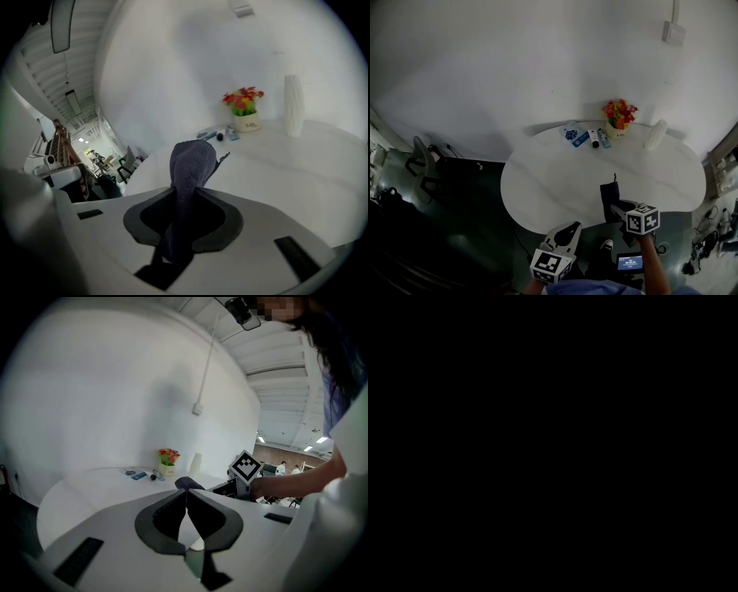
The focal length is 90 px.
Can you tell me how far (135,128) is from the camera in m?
1.150

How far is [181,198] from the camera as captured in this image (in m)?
0.089

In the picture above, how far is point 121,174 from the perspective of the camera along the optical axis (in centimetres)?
113.7

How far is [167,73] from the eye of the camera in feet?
1.530

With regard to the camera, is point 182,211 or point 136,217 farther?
point 182,211

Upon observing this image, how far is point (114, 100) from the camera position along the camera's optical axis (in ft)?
3.381

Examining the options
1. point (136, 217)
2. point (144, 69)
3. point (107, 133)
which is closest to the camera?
point (136, 217)

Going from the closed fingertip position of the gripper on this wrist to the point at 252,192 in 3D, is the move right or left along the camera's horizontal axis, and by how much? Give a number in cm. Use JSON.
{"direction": "right", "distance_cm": 16.3}

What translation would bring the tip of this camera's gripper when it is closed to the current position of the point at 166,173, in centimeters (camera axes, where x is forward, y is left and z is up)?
(25.7, 7.5, -6.6)

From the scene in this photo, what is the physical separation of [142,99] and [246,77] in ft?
2.705

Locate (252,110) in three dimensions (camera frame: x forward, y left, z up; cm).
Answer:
(30.5, -29.0, 14.9)

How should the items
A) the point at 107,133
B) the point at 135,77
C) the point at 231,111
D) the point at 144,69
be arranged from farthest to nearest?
the point at 107,133 → the point at 135,77 → the point at 144,69 → the point at 231,111

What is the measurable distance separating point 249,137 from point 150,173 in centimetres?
49.3

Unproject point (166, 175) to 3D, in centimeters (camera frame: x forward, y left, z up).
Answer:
(34.8, 7.9, -12.7)

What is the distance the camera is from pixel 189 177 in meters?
0.096

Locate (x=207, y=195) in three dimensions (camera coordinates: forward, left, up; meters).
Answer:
(0.077, -0.021, -0.049)

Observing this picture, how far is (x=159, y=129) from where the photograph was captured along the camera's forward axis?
2.819 feet

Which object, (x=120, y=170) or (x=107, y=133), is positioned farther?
(x=107, y=133)

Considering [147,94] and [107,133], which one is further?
[107,133]

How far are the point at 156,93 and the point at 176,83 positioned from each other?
21.0cm

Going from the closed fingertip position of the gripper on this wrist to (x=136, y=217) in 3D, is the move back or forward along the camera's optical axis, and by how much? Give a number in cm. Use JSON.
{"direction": "back", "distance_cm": 6.3}

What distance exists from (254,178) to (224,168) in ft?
0.305

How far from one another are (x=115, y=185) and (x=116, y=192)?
425 millimetres

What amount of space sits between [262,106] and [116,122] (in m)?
2.114

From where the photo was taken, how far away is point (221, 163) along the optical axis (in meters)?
0.279

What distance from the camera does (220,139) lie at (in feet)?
1.238

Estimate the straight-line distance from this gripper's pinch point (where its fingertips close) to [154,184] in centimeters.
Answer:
27.7
